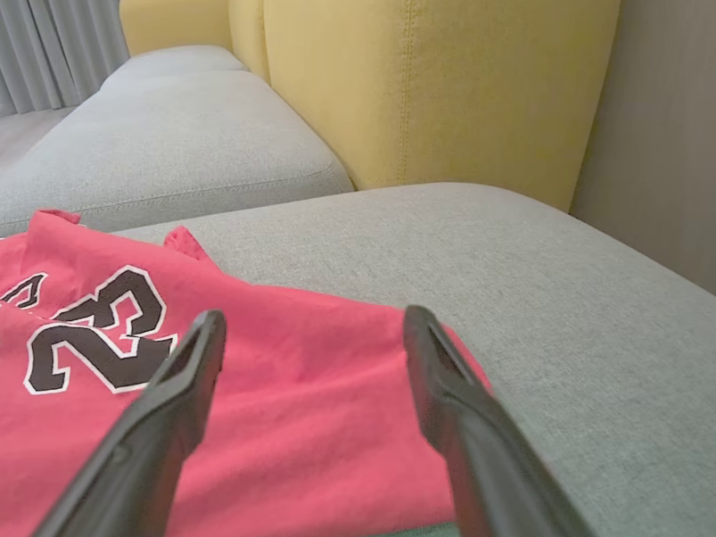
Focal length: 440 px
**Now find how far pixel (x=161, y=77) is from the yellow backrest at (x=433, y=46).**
roughly 117.3 centimetres

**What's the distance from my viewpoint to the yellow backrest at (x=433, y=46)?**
roughly 52.3 centimetres

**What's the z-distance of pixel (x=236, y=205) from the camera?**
roughly 58.8 centimetres

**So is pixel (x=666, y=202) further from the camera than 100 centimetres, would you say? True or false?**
false

